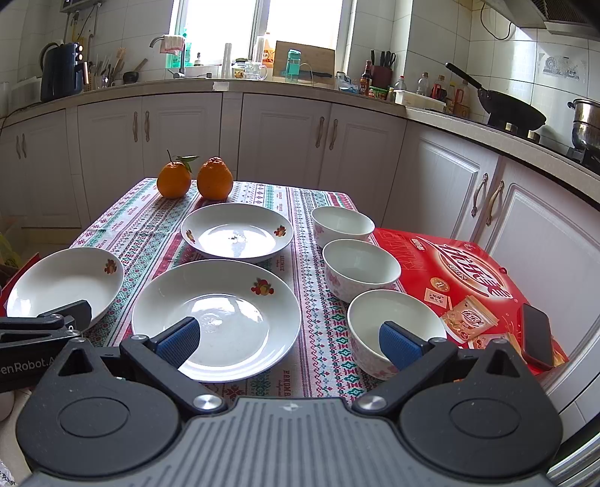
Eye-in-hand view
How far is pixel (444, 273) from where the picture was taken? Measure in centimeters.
48.1

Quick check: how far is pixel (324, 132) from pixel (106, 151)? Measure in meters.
1.032

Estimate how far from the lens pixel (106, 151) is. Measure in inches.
41.4

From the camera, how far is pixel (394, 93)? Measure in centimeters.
121.6

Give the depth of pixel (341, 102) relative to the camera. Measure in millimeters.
1044

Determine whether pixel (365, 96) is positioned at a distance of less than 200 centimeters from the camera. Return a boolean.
True

